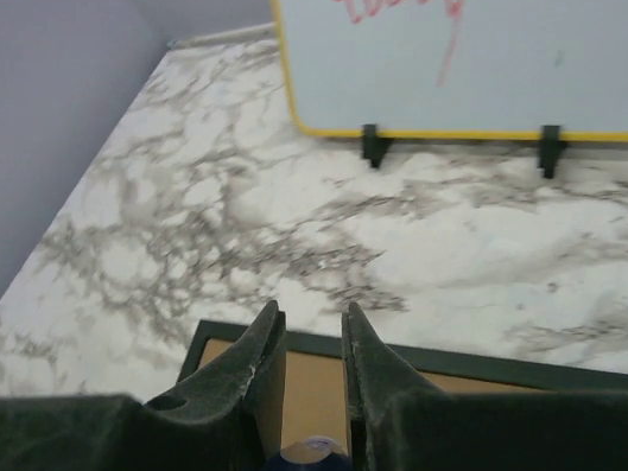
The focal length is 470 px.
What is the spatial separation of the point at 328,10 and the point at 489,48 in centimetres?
14.3

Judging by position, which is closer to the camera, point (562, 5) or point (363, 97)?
point (562, 5)

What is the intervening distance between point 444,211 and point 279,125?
0.242m

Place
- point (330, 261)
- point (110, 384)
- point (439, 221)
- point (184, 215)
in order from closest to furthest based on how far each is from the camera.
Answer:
1. point (439, 221)
2. point (330, 261)
3. point (110, 384)
4. point (184, 215)

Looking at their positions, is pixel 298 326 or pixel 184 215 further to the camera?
pixel 184 215

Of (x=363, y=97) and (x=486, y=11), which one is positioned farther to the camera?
(x=363, y=97)

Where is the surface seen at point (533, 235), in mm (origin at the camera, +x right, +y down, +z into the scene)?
(159, 0, 328)

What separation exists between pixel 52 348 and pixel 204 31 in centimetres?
51.2

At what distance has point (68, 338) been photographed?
1.716ft

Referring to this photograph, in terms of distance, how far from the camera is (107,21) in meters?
0.748

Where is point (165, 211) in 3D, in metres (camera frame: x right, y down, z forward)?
(-0.173, -0.027, 0.556)

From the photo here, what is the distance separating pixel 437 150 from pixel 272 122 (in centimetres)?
21.5

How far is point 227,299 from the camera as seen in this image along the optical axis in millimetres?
439

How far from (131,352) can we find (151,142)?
0.311 metres

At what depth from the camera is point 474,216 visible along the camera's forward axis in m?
0.359

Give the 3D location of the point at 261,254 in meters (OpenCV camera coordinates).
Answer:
(-0.049, 0.018, 0.447)

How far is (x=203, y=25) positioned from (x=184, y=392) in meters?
0.762

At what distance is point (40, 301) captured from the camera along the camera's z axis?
584 mm

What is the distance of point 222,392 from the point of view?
8.0cm

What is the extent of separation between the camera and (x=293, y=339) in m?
0.110

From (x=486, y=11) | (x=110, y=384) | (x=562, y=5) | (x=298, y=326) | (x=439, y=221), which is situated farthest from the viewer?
(x=110, y=384)

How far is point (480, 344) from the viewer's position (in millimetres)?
307

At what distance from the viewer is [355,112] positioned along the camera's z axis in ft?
1.394
